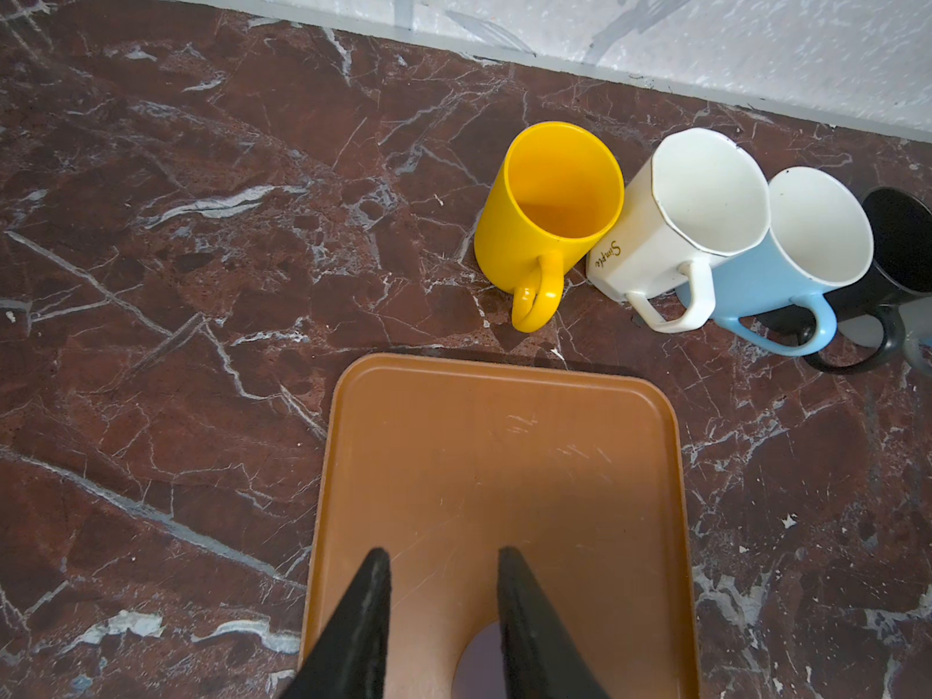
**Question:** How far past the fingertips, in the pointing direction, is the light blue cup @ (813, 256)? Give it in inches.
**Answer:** 8.8 inches forward.

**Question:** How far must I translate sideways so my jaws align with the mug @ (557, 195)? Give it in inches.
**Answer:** Should be 3.6 inches to the right.

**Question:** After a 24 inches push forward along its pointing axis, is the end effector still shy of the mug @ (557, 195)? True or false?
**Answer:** false

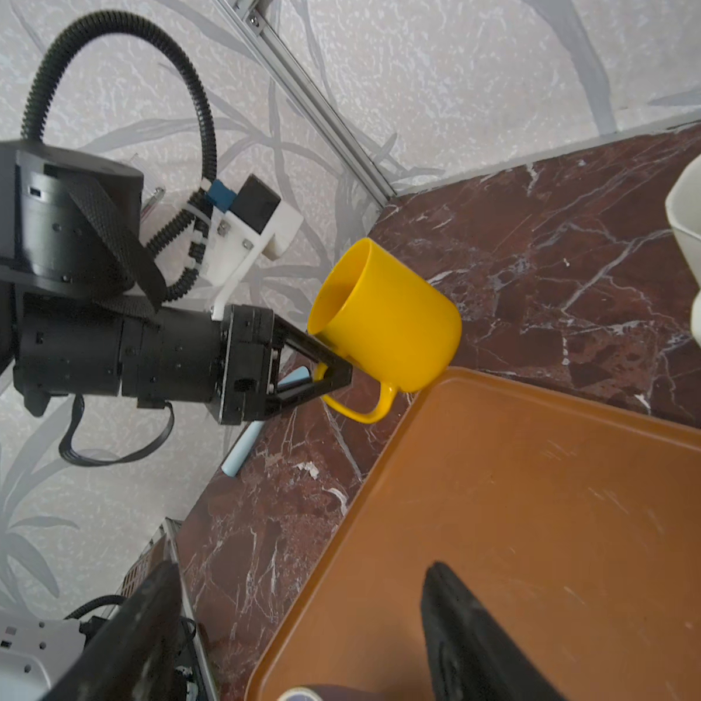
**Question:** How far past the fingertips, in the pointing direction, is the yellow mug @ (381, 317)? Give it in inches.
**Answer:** 7.5 inches forward.

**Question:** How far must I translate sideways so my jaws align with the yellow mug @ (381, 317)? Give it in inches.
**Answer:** Should be 2.5 inches to the right.

